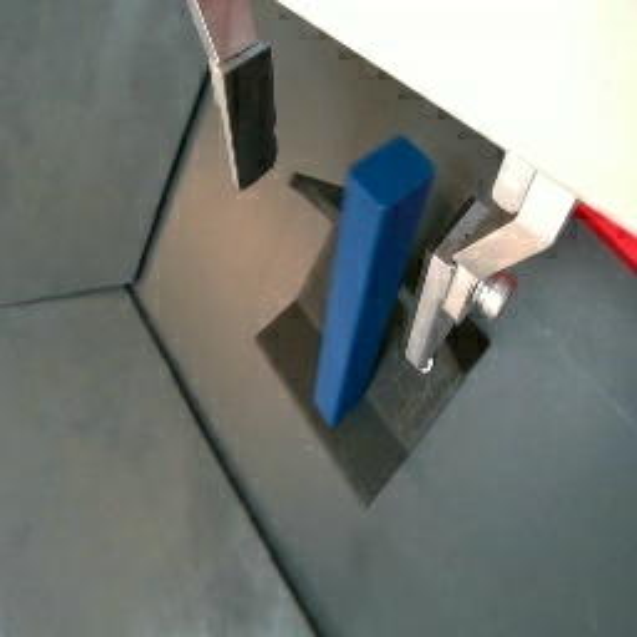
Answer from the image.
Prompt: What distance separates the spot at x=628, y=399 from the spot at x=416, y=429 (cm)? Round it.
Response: 11 centimetres

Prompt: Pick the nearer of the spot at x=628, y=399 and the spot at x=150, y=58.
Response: the spot at x=628, y=399

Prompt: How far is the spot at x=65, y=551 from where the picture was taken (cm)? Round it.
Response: 34 centimetres

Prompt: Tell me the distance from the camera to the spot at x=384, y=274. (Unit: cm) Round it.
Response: 18 centimetres

